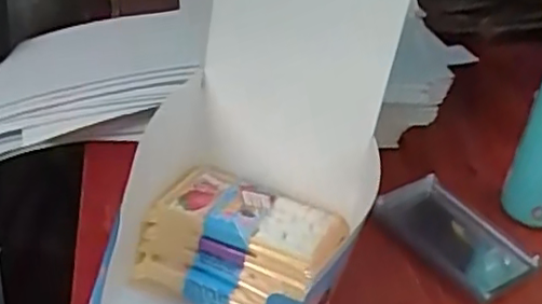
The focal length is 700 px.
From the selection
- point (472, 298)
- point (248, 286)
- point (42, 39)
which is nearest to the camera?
point (248, 286)

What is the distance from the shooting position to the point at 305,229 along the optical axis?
54.3cm

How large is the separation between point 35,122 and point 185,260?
25.1 centimetres

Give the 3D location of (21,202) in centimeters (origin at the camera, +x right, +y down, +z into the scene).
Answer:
(-37.3, 7.5, 107.2)

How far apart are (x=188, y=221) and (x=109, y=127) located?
214 millimetres

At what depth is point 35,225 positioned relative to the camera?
1114mm

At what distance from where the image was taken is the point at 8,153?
2.355 feet

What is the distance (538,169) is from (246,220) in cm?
29.7

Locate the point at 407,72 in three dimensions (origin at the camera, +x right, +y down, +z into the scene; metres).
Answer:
(0.165, -0.096, 0.842)

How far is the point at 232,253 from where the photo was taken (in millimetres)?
515

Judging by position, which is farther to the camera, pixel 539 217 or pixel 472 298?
pixel 539 217

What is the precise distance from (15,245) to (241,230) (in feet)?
2.474

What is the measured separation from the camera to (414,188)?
2.255ft

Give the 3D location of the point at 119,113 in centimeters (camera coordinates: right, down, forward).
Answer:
(-14.5, -3.7, 68.2)

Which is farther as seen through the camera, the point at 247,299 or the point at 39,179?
the point at 39,179

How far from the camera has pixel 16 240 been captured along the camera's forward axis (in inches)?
45.25

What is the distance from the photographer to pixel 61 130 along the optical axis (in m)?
0.684

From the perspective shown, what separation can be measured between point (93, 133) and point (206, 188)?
0.644 feet

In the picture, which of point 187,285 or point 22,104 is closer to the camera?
point 187,285

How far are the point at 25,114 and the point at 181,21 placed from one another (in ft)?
0.750

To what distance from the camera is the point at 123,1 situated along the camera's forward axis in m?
1.033

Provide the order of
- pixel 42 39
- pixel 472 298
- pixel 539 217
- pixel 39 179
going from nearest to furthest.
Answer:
pixel 472 298
pixel 539 217
pixel 42 39
pixel 39 179

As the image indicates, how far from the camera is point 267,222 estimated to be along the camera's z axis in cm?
52.8
